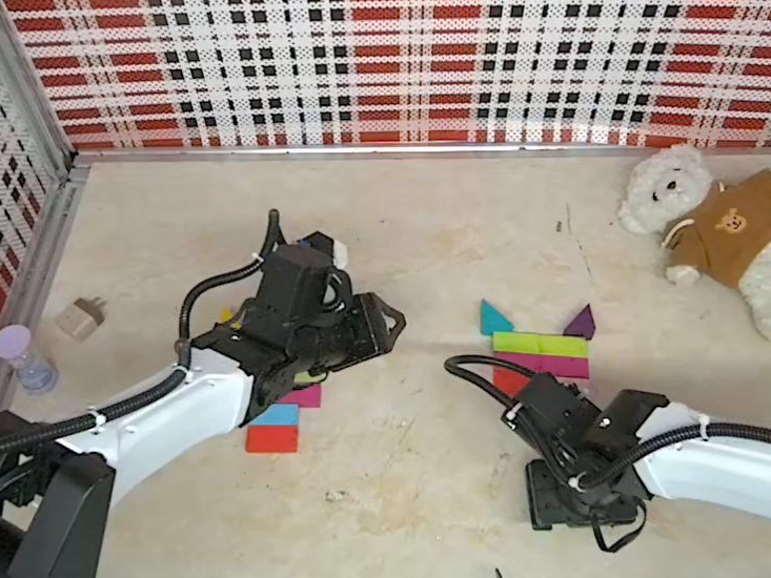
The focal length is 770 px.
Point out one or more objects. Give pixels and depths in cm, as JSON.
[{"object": "red block", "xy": [258, 439], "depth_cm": 92.8}, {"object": "small brown white object", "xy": [81, 318], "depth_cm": 101.3}]
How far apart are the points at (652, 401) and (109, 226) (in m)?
0.837
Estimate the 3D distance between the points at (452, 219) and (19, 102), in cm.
66.4
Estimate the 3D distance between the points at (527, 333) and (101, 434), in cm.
63.7
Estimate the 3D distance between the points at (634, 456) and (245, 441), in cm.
49.1
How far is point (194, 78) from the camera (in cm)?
118.3
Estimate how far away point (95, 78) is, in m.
1.169
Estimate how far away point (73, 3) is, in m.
1.065
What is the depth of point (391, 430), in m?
0.939
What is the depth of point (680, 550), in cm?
84.9
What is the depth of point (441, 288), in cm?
107.9
